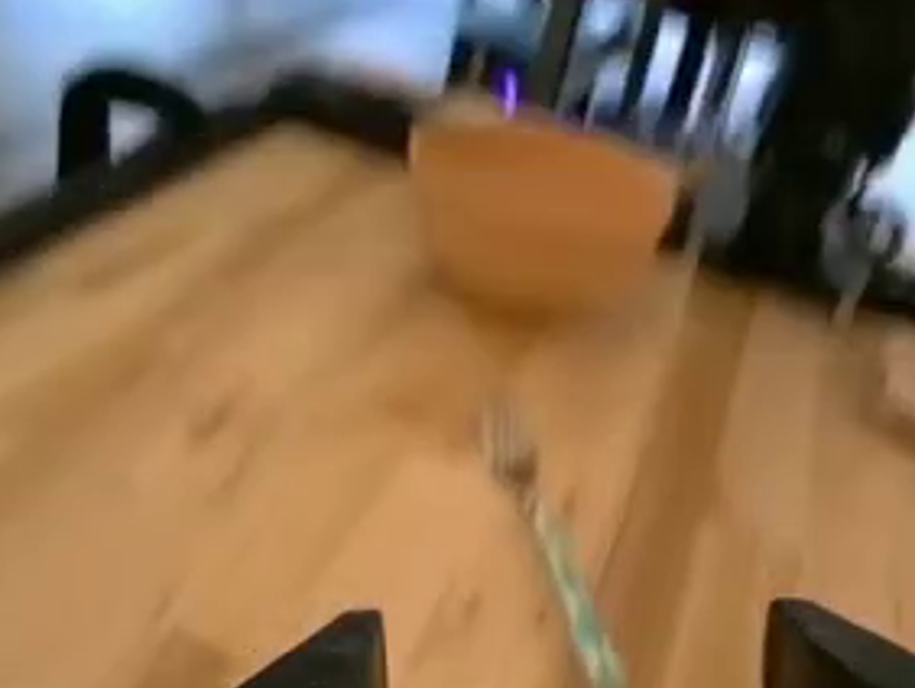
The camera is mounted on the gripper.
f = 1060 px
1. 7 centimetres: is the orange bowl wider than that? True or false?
true
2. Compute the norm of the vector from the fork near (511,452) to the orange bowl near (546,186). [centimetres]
22.4 centimetres
